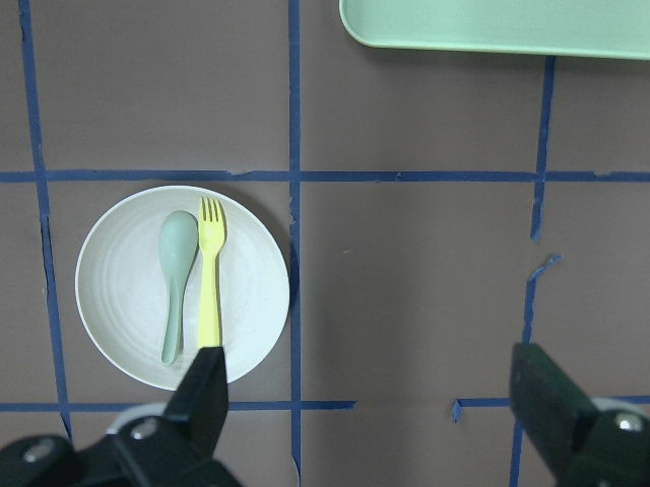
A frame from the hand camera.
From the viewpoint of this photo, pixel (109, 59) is 423 mm away.
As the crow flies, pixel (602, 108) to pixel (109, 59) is 457 mm.
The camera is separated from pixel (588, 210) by 467 mm.
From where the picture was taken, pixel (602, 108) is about 449 mm away.
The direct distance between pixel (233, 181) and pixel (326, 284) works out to 135 mm.
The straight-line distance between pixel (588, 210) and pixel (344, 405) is 314 mm.
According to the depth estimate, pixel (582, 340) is 492 mm from the camera.
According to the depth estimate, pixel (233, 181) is 450 mm from the camera.
